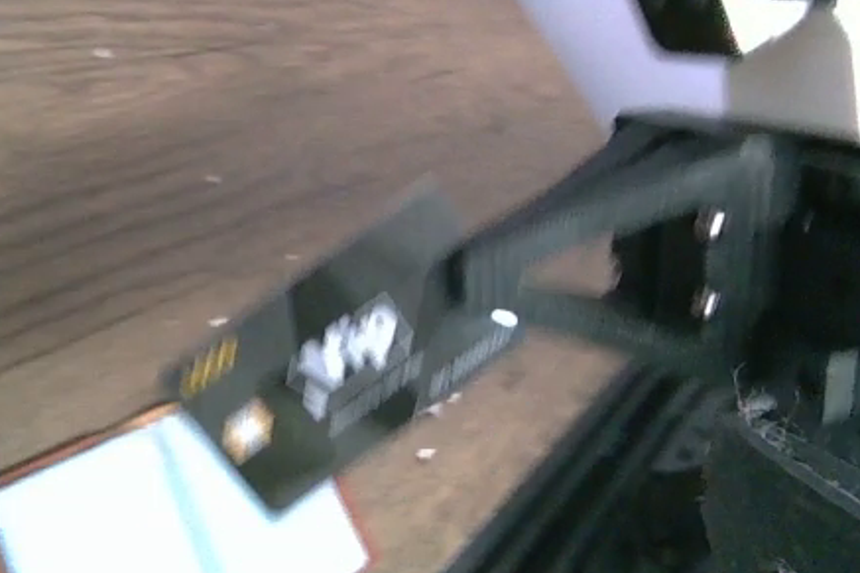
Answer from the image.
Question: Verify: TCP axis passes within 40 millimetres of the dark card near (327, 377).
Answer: nope

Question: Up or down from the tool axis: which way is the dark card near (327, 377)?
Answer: down

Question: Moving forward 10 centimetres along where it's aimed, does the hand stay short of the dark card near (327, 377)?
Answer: nope

